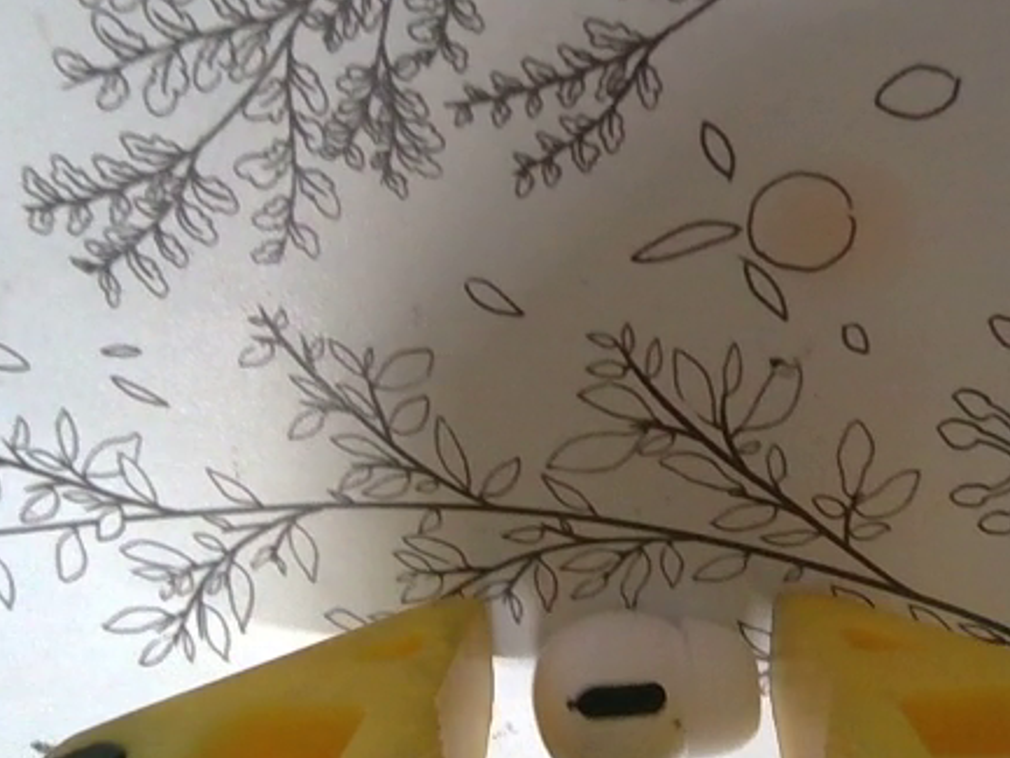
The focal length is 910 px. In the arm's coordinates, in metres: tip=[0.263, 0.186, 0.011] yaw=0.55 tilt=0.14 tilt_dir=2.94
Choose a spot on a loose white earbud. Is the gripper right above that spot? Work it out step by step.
Loose white earbud: pixel (644, 689)
Where the gripper would land: (631, 637)
Error right in the picture: about 0.002 m
Error up in the picture: about 0.001 m
Picture right, in the arm's axes = (cos(yaw), sin(yaw)) = (cos(0.55), sin(0.55)) = (0.853, 0.523)
Picture up, in the arm's axes = (-sin(yaw), cos(yaw)) = (-0.523, 0.853)
Move = error right * picture right + error up * picture up = 0.002 * (0.853, 0.523) + 0.001 * (-0.523, 0.853) = (0.001, 0.002) m
Goal = tip + move = (0.263, 0.186) + (0.001, 0.002) = (0.264, 0.188) m
Distance to move = sqrt(0.001^2 + 0.002^2) = 0.002 m
Lined up (within 0.02 m)? 0.002 < 0.02, so yes
